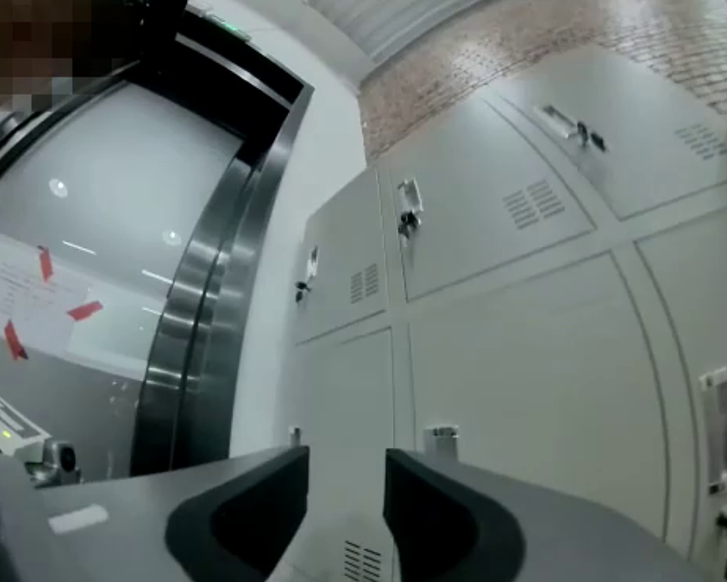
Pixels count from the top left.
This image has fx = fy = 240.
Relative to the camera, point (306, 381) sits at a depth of 0.431 m.
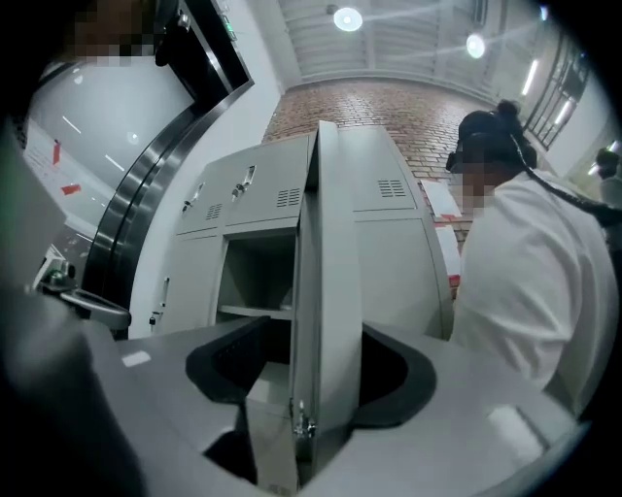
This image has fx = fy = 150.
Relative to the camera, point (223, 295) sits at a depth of 0.379 m.
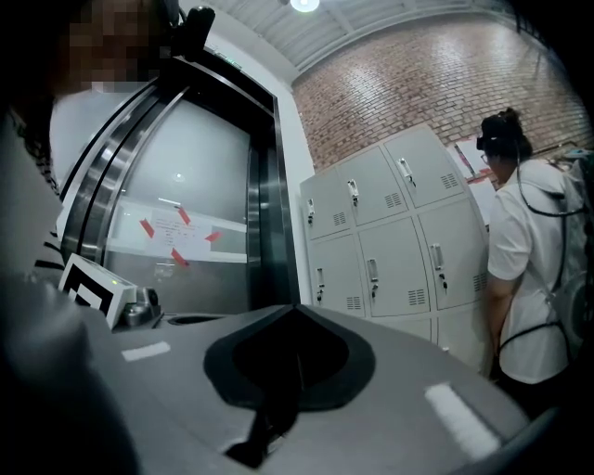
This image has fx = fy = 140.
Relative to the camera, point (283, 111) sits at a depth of 1.396 m.
